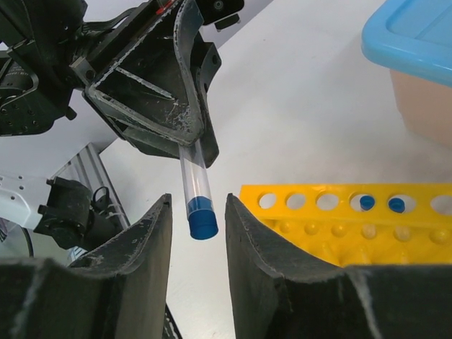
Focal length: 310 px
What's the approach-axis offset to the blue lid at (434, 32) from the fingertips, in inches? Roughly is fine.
8
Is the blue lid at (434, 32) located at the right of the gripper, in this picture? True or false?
True.
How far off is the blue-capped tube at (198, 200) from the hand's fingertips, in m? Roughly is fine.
0.01
